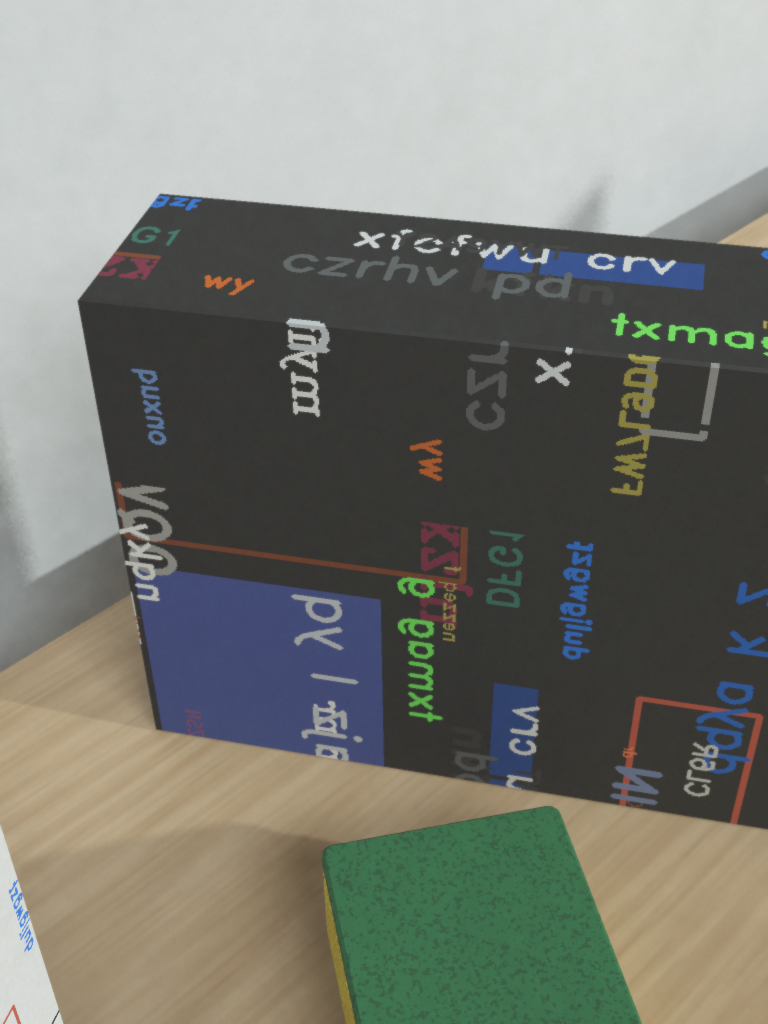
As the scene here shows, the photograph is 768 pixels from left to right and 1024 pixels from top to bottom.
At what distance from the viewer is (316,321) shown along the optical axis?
1.060ft

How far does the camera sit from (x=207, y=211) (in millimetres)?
369

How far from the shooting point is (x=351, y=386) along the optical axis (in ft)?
1.090

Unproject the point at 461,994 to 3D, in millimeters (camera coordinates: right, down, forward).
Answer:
(19, 117, 322)

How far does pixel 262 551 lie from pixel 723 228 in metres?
0.532

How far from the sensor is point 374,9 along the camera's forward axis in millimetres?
524

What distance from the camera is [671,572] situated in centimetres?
34.8

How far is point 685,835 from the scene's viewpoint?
0.402 meters

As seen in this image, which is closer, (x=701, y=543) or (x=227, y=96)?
(x=701, y=543)

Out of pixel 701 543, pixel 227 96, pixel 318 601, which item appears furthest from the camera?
pixel 227 96

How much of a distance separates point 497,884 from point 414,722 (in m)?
0.072

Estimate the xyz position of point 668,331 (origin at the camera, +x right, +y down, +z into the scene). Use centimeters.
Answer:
(6.8, -4.3, 31.8)

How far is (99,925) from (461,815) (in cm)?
11.2

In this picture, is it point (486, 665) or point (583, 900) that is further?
point (486, 665)

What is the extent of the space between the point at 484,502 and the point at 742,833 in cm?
14.1

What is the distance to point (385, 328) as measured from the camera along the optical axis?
1.051 ft

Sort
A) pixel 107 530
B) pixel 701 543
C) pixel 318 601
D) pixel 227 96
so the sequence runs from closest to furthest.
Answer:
pixel 701 543
pixel 318 601
pixel 227 96
pixel 107 530

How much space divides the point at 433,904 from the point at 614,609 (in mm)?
91

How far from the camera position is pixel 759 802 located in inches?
15.59

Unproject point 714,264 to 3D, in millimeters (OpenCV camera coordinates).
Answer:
(85, -64, 342)

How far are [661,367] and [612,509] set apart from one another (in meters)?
0.045

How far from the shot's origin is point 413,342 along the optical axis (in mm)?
320

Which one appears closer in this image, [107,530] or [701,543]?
[701,543]
